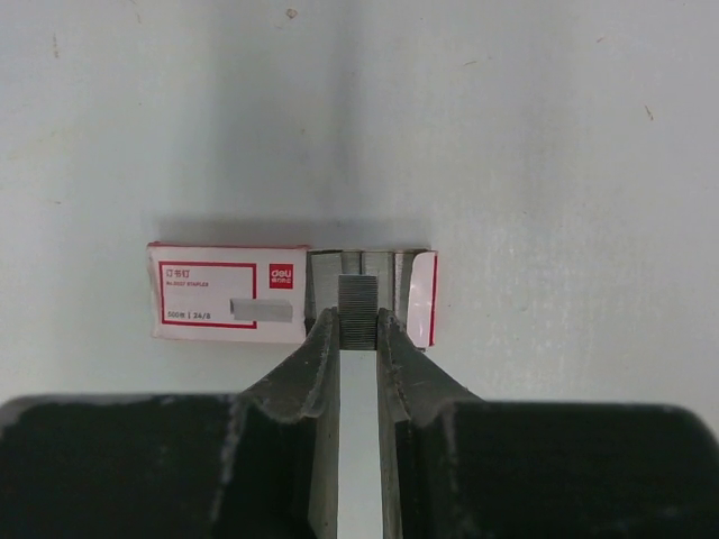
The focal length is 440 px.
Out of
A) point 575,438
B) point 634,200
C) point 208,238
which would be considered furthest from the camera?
point 208,238

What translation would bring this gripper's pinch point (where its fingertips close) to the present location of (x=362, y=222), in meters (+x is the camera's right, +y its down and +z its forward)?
(0.000, -0.037, 0.033)

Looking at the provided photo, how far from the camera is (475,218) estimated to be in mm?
177

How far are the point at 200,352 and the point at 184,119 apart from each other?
102mm

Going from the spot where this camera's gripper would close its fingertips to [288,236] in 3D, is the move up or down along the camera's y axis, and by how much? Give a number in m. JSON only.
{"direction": "up", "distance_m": 0.032}

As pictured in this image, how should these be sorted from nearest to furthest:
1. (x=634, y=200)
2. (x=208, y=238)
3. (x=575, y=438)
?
(x=575, y=438)
(x=634, y=200)
(x=208, y=238)

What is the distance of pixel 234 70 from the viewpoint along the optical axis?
0.182 metres

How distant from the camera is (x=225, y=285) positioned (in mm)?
182

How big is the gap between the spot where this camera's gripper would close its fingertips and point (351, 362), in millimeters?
47

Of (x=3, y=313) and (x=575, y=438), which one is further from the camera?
(x=3, y=313)

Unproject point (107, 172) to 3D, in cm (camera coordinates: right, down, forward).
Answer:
(-11.4, -4.5, 19.3)

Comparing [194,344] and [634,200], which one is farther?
[194,344]

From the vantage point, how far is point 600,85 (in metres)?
0.165

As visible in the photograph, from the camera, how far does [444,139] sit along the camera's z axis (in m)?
0.175

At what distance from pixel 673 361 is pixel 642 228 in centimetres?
5.4

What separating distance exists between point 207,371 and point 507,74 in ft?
0.581

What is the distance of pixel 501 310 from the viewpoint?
179 mm

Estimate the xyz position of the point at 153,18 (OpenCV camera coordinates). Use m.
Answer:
(-0.089, -0.108, 0.184)

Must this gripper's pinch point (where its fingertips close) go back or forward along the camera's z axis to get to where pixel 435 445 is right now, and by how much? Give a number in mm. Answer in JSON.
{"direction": "back", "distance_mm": 104}

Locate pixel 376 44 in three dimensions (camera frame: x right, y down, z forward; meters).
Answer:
(0.005, -0.091, 0.174)

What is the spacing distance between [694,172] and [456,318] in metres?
0.105

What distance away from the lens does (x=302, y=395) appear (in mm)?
80

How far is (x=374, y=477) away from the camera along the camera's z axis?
0.639 ft

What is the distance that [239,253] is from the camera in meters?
0.180

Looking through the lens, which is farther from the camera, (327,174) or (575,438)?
(327,174)

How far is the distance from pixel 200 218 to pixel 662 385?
203 millimetres

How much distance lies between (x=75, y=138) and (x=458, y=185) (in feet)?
0.555
